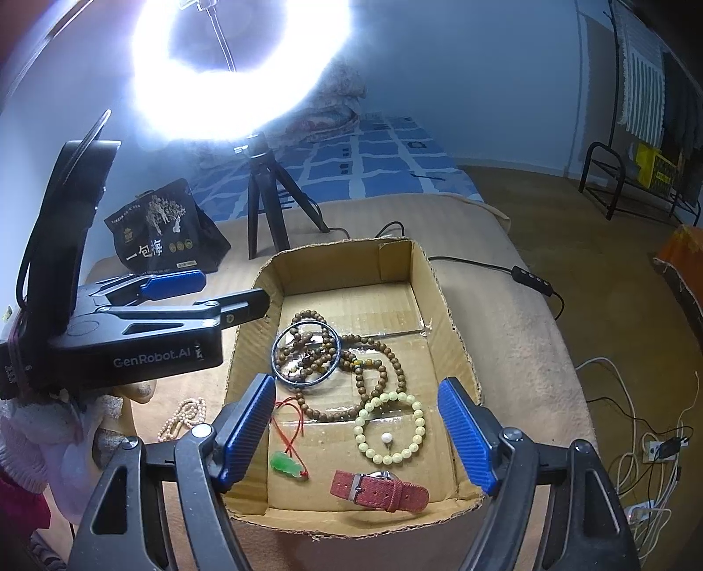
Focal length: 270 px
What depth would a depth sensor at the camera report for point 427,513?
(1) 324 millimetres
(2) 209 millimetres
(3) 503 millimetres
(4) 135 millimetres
4
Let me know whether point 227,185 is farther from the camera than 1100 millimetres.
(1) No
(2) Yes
1
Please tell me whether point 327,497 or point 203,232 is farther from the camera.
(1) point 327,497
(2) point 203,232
2
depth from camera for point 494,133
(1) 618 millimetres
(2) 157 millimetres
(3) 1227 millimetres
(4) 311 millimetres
3
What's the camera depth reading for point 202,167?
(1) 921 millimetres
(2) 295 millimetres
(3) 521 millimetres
1
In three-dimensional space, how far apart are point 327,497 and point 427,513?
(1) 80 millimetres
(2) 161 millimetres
1
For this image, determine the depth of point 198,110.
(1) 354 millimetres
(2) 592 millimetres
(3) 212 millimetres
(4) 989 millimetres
3
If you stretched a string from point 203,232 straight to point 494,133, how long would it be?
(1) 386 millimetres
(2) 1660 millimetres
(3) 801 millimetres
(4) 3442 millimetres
2
